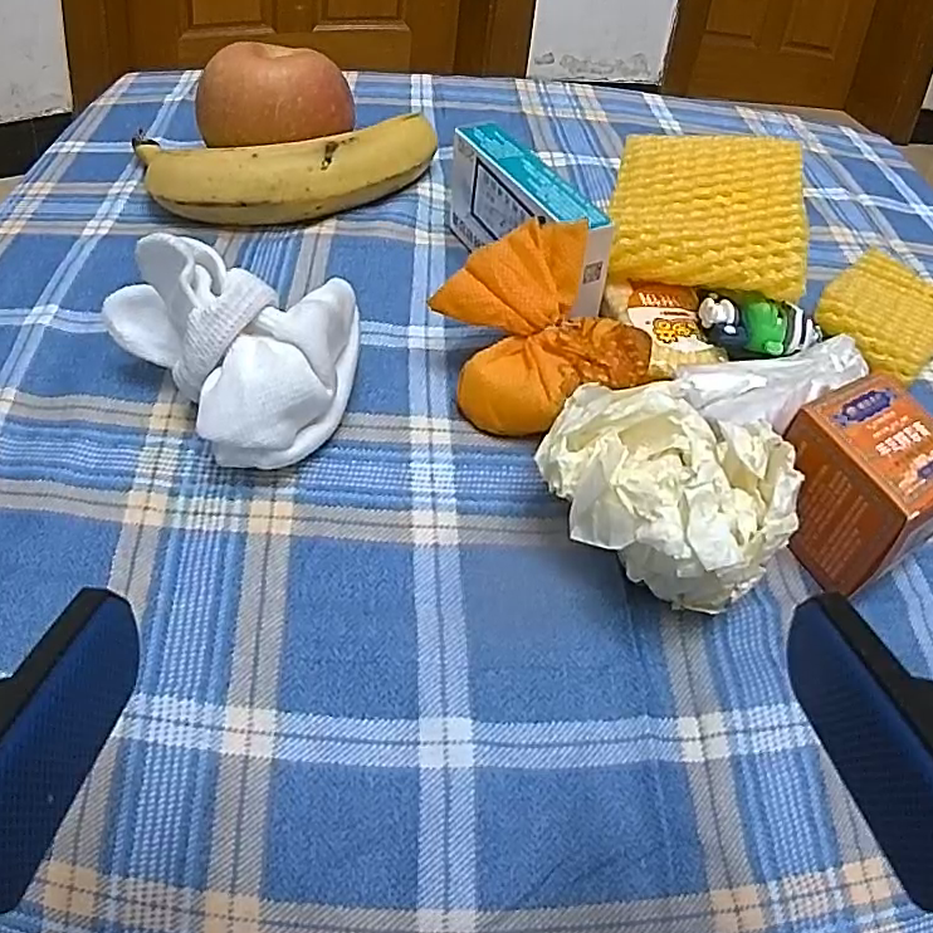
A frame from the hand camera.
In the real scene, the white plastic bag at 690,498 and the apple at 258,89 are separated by 0.260 m, point to point.
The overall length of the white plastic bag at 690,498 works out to 0.068 m.
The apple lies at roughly 0.323 m from the camera.
